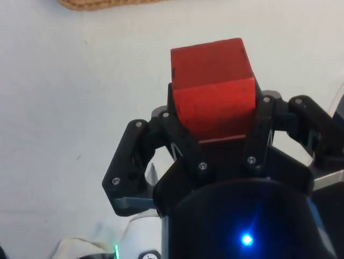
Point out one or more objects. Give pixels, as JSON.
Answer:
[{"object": "red cube", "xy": [212, 92]}]

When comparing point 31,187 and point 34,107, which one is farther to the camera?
point 31,187

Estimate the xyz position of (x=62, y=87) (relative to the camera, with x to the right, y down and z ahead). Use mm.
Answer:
(-185, -81, 549)

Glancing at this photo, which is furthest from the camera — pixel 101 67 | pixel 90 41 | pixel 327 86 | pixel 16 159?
pixel 327 86

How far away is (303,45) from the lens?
0.603 m

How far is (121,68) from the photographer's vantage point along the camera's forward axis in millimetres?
551

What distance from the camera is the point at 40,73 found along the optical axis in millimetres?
525

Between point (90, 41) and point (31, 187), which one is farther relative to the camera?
point (31, 187)

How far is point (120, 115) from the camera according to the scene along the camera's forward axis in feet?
2.012

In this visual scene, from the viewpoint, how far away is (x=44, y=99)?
1.824 ft

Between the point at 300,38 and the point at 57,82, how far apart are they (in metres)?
0.431

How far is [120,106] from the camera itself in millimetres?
600

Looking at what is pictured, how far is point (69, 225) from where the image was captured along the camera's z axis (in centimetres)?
79.5

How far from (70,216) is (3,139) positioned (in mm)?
266

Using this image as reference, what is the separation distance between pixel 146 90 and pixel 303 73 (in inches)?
12.25

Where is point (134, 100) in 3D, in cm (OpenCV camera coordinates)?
(-7.1, -6.4, 59.9)

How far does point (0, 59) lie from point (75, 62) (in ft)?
0.349

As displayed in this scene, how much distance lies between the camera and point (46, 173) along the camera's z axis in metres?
0.669
